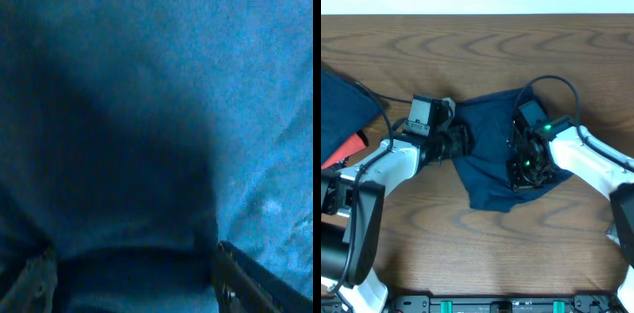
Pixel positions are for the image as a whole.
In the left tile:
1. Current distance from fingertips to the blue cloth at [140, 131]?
44 millimetres
